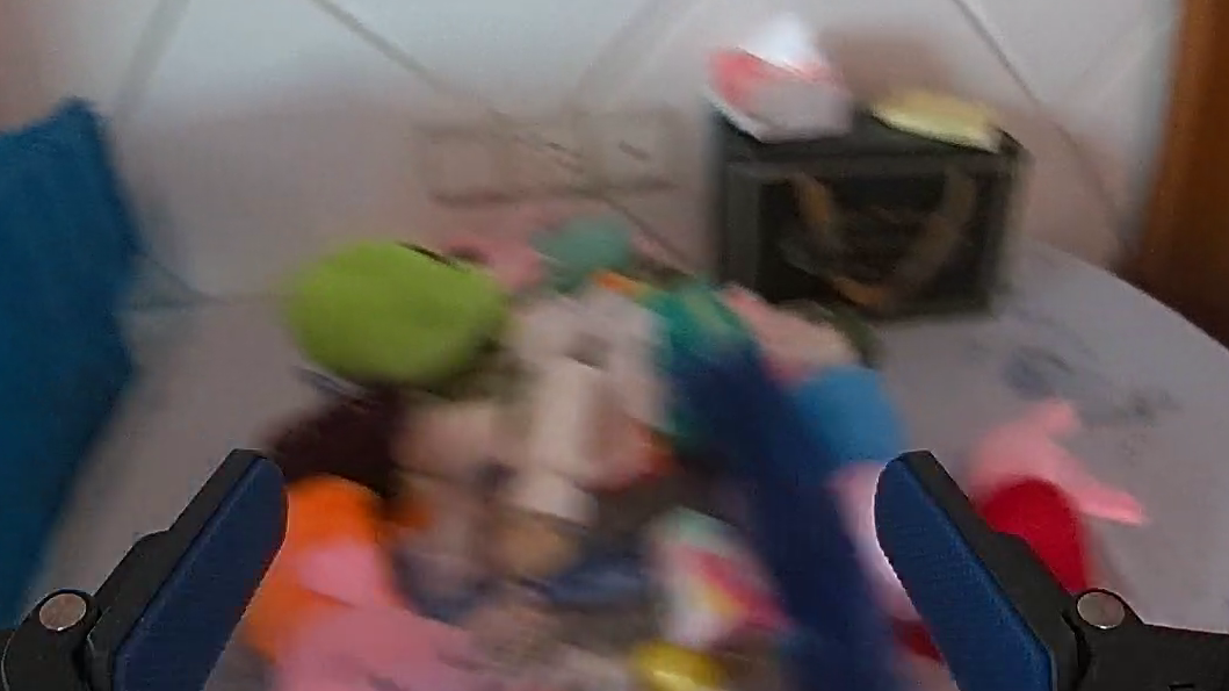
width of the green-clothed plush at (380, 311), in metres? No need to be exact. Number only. 0.09
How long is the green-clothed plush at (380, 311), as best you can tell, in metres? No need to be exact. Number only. 0.15
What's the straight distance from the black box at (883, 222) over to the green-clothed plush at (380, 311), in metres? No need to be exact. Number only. 0.40
